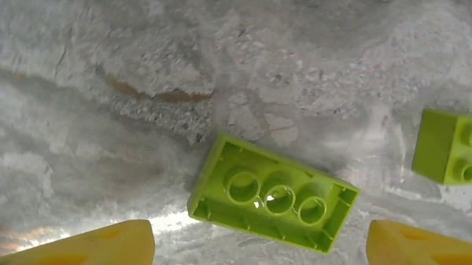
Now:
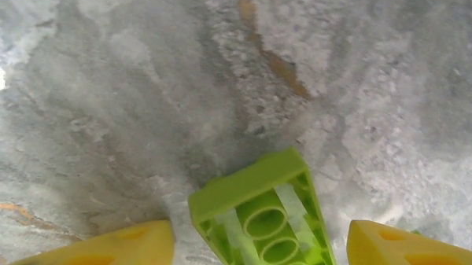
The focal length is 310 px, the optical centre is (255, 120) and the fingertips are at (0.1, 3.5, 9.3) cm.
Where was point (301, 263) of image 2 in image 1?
[308, 199]
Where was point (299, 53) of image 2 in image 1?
[173, 81]
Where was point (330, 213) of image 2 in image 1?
[317, 149]
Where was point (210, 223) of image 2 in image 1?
[207, 211]
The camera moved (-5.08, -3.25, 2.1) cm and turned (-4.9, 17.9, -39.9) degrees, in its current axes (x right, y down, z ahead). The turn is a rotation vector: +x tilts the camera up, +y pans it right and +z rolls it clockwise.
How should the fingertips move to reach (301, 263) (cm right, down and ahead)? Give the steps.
Same point in image 1: (308, 199)
Lens distortion: small
Corrected for the turn = (308, 199) rotated by (4.9, -17.9, 39.9) degrees = (163, 157)
Parallax in x = 163 − 301 = -138 px
Pixels from centre = 163 − 255 = -92 px
Depth = (focal length × move right − pixels from centre × move ahead) ÷ parallax = (310 × (-5.08) − (-92) × 2.1) ÷ (-138) = (-1574.8 − (-193.2)) ÷ (-138) = -1381.6 ÷ (-138) = 10.0 cm
Right of the camera = (x − centre x) × depth ÷ focal length = (301 − 255) × 10.0 ÷ 310 = 1.5 cm
Down from the camera = (y − centre y) × depth ÷ focal length = (263 − 120) × 10.0 ÷ 310 = 4.6 cm
From the fingertips = (right, down, depth) − fingertips = (1.5, 4.6, 10.0) − (0.1, 3.5, 9.3) = (1.4, 1.1, 0.7) cm
Would closing now pinch that exact spot? maybe
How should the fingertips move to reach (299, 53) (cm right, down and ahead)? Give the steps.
Same point in image 1: (173, 81)
Lens distortion: small
Corrected for the turn = (173, 81) rotated by (4.9, -17.9, 39.9) degrees = (125, -37)
Parallax in x = 125 − 299 = -174 px
Pixels from centre = 125 − 255 = -130 px
Depth = (focal length × move right − pixels from centre × move ahead) ÷ parallax = (310 × (-5.08) − (-130) × 2.1) ÷ (-174) = (-1574.8 − (-273)) ÷ (-174) = -1301.8 ÷ (-174) = 7.5 cm
Right of the camera = (x − centre x) × depth ÷ focal length = (299 − 255) × 7.5 ÷ 310 = 1.1 cm
Down from the camera = (y − centre y) × depth ÷ focal length = (53 − 120) × 7.5 ÷ 310 = -1.6 cm
From the fingertips = (right, down, depth) − fingertips = (1.1, -1.6, 7.5) − (0.1, 3.5, 9.3) = (1.0, -5.1, -1.8) cm
Would closing now pinch that exact spot? no
